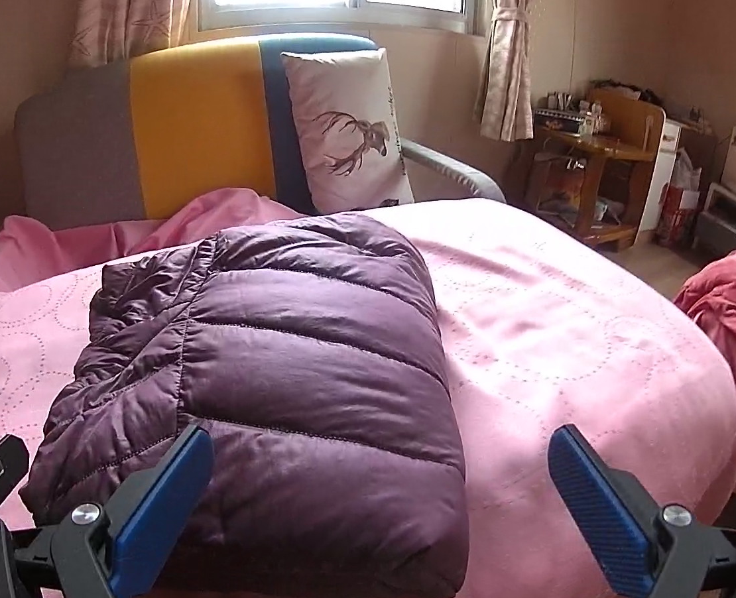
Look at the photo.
Locate a folded purple jacket with one point. (300,364)
Point (296,550) — depth? (in centimeters) Answer in a sentence. The depth of point (296,550) is 13.6 centimetres.
Which of point (591,240) and point (224,472) is at the greater distance from the camera? Answer in a sentence. Between point (224,472) and point (591,240), the one that lies farther from the camera is point (591,240).
